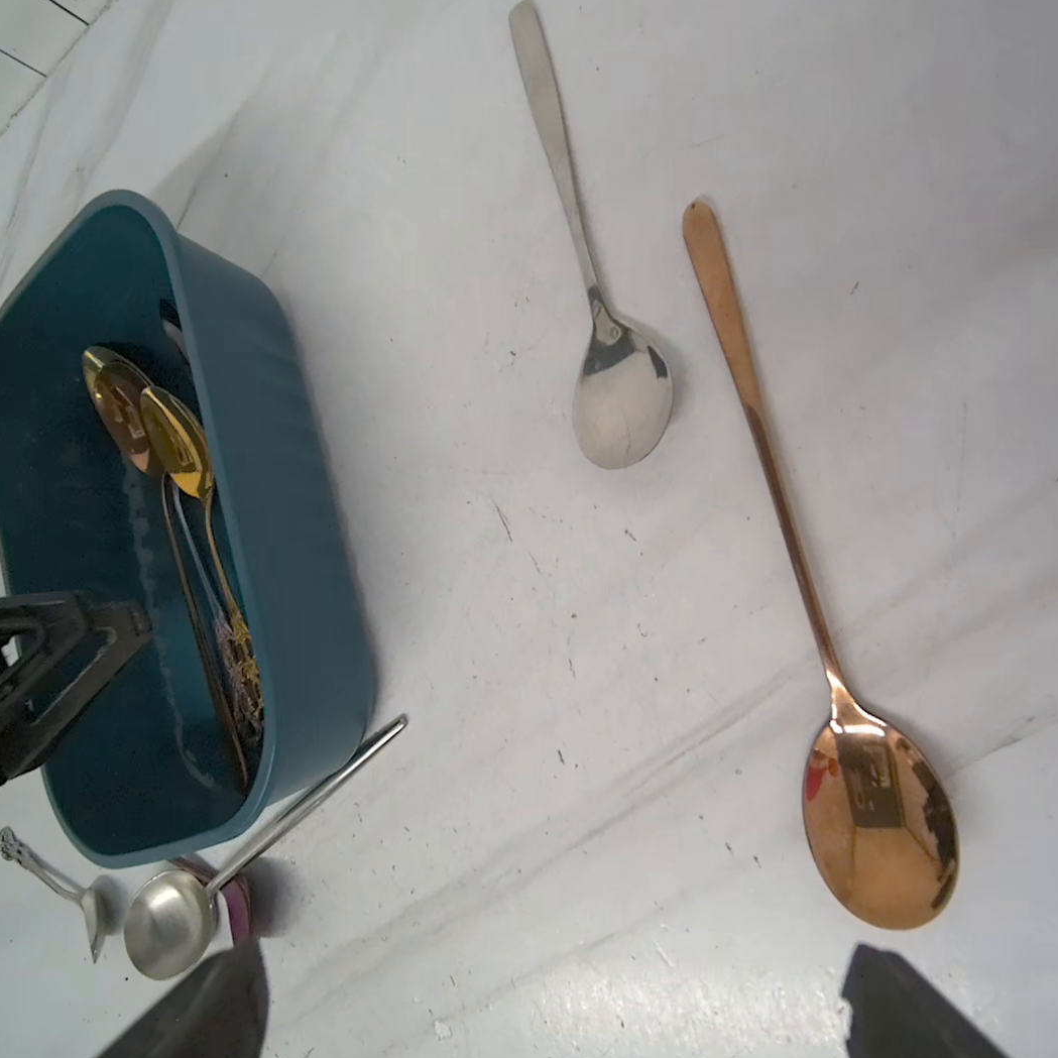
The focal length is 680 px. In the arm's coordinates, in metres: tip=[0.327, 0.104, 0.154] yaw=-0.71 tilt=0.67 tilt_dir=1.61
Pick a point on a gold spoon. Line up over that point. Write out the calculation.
Gold spoon: at (877, 818)
Going straight down, the gripper lands at: (763, 777)
Error right in the picture ≈ 0.035 m
Error up in the picture ≈ -0.001 m
Picture right, in the arm's axes = (cos(yaw), sin(yaw)) = (cos(-0.71), sin(-0.71)) = (0.758, -0.652)
Picture up, in the arm's axes = (-sin(yaw), cos(yaw)) = (0.652, 0.758)
Move = error right · picture right + error up · picture up = 0.035 · (0.758, -0.652) + (-0.001) · (0.652, 0.758) = (0.026, -0.024) m
Goal = tip + move = (0.327, 0.104) + (0.026, -0.024) = (0.353, 0.080) m
Length of the move = √(0.026² + (-0.024)²) = 0.035 m
Lined up before the move (within 0.02 m)? 0.035 ≥ 0.02, so no
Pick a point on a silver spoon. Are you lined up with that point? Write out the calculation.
Silver spoon: at (622, 402)
Going straight down, the gripper lands at: (763, 777)
Error right in the picture ≈ -0.042 m
Error up in the picture ≈ 0.114 m
Picture right, in the arm's axes = (cos(yaw), sin(yaw)) = (cos(-0.71), sin(-0.71)) = (0.758, -0.652)
Picture up, in the arm's axes = (-sin(yaw), cos(yaw)) = (0.652, 0.758)
Move = error right · picture right + error up · picture up = -0.042 · (0.758, -0.652) + 0.114 · (0.652, 0.758) = (0.042, 0.114) m
Goal = tip + move = (0.327, 0.104) + (0.042, 0.114) = (0.369, 0.218) m
Length of the move = √(0.042² + 0.114²) = 0.121 m
Lined up (within 0.02 m)? 0.121 ≥ 0.02, so no
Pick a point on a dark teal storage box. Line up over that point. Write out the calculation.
Dark teal storage box: at (138, 776)
Going straight down, the gripper lands at: (763, 777)
Error right in the picture ≈ -0.288 m
Error up in the picture ≈ -0.026 m
Picture right, in the arm's axes = (cos(yaw), sin(yaw)) = (cos(-0.71), sin(-0.71)) = (0.758, -0.652)
Picture up, in the arm's axes = (-sin(yaw), cos(yaw)) = (0.652, 0.758)
Move = error right · picture right + error up · picture up = -0.288 · (0.758, -0.652) + (-0.026) · (0.652, 0.758) = (-0.235, 0.168) m
Goal = tip + move = (0.327, 0.104) + (-0.235, 0.168) = (0.092, 0.272) m
Length of the move = √((-0.235)² + 0.168²) = 0.289 m
Lined up before the move (within 0.02 m)? 0.289 ≥ 0.02, so no
